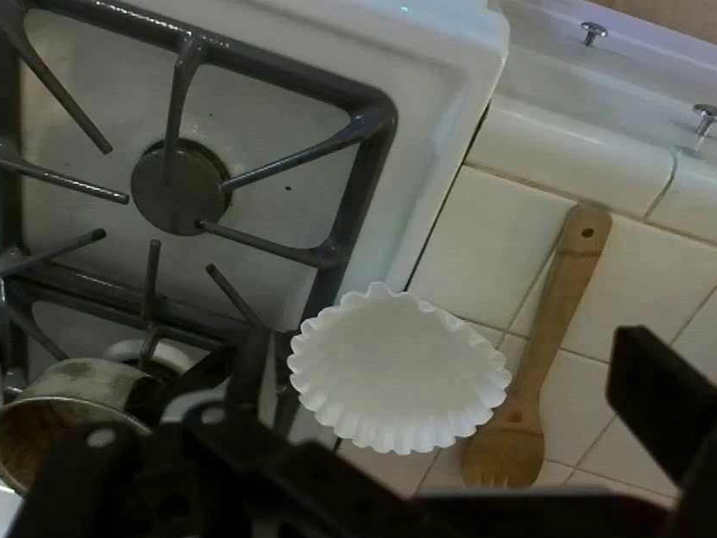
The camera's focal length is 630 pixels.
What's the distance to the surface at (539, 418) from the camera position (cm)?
50.0

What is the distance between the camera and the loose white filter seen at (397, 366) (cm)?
48.9

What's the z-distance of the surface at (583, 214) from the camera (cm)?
40.8

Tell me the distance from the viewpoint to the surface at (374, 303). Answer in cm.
41.4

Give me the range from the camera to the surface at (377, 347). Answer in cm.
48.1

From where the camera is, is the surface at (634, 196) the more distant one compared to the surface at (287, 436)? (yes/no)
no

